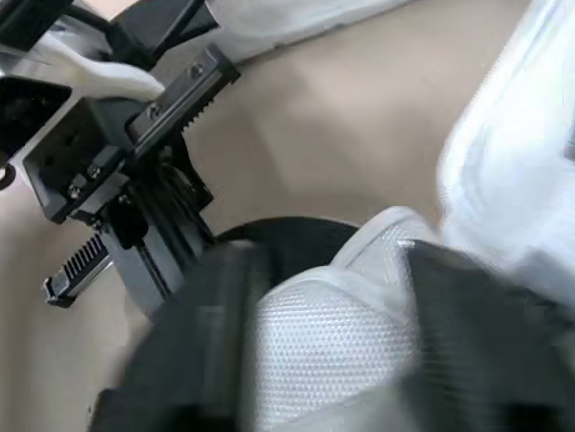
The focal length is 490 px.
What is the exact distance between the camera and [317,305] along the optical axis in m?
0.111

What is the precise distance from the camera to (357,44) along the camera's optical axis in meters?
0.226

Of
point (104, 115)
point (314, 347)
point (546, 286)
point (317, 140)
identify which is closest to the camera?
point (546, 286)

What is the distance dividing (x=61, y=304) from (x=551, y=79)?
7.54 inches

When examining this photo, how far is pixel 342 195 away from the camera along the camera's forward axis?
0.603ft

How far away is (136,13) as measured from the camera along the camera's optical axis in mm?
305

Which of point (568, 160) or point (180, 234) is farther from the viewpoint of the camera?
point (180, 234)

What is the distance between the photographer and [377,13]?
9.04 inches

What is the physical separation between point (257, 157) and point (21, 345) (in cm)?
15.3

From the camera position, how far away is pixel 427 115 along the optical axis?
183 mm

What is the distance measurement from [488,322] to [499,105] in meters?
0.053

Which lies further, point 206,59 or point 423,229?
point 206,59

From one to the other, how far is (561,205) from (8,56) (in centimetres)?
13.7

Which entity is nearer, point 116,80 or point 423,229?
point 423,229

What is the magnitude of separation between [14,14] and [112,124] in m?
0.045

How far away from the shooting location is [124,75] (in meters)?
0.177

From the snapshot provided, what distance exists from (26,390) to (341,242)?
169mm

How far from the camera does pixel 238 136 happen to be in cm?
23.5

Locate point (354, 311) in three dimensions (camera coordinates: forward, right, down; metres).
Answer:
(0.109, 0.015, 0.021)

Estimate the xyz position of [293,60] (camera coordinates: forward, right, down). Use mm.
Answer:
(244, 3, -78)

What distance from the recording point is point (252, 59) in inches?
10.30

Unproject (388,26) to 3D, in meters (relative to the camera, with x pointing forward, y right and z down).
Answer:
(0.222, 0.046, -0.087)

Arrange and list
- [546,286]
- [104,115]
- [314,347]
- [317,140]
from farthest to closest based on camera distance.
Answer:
1. [317,140]
2. [104,115]
3. [314,347]
4. [546,286]
